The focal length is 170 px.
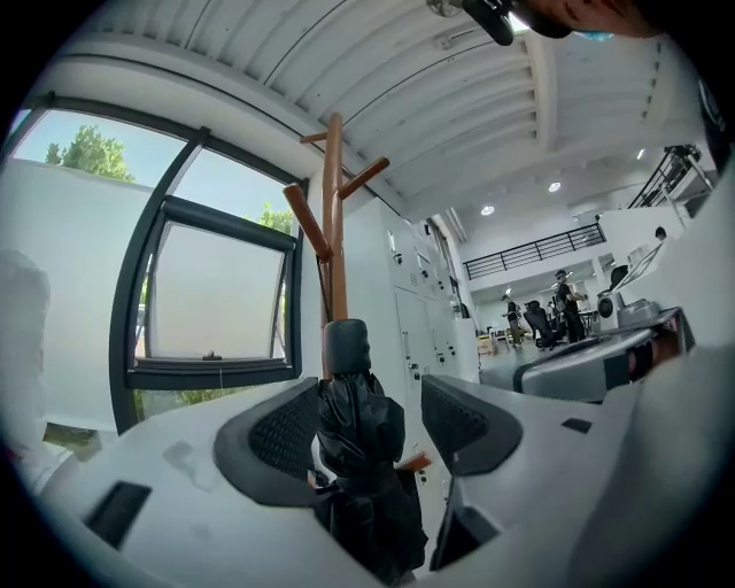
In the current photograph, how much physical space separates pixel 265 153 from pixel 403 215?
1.682 metres

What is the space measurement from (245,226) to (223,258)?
239mm

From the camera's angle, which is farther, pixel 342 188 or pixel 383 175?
pixel 383 175

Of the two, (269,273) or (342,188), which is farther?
(269,273)

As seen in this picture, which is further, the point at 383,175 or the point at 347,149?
the point at 383,175

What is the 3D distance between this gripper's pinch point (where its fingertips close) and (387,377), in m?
0.542

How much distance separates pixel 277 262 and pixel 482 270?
7.470 metres

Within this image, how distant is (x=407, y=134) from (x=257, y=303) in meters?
1.903

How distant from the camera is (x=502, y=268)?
19.217 ft

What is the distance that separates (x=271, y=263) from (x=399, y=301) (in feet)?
3.126

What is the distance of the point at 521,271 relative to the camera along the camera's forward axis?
535.3cm

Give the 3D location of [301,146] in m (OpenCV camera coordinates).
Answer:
(-0.522, -1.120, 1.036)

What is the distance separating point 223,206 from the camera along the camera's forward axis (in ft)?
2.854

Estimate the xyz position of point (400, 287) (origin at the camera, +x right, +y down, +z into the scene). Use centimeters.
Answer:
(12.4, -2.2, 70.2)

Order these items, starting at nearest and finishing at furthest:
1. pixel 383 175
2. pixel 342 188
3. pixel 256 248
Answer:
pixel 342 188 < pixel 256 248 < pixel 383 175

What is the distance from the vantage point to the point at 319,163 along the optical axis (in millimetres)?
1219

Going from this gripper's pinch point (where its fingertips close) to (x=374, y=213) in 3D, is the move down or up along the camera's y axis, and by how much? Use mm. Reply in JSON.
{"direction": "up", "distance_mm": 422}

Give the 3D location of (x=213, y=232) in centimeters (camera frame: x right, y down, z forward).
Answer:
(-93.6, -36.2, 79.4)

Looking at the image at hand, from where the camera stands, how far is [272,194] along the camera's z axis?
1.192m

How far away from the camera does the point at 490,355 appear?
4.291 meters

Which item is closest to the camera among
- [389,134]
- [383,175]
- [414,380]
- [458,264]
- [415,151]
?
[414,380]

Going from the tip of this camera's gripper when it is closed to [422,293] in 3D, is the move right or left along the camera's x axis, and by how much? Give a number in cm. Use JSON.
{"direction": "right", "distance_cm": 26.2}

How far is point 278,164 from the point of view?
1156 mm

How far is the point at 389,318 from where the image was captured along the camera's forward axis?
2.030 ft

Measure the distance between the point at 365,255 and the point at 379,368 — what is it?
1.536 ft

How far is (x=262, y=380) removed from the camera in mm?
776

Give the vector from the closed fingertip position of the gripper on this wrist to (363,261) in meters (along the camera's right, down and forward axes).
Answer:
(-0.037, -0.193, 0.643)
